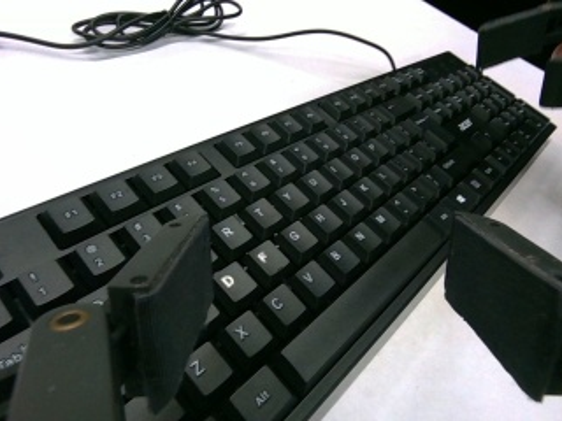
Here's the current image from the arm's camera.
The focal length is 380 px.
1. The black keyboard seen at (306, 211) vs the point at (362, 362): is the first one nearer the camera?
No.
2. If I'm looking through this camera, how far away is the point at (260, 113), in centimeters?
It's roughly 26.4 cm from the lens.
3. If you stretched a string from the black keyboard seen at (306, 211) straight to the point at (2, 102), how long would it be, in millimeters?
Close to 174 mm.
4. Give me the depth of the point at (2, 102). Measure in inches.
Its depth is about 8.3 in.
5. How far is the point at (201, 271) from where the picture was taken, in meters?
Somewhere near 0.094 m.
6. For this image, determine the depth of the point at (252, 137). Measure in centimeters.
Approximately 21.0 cm.
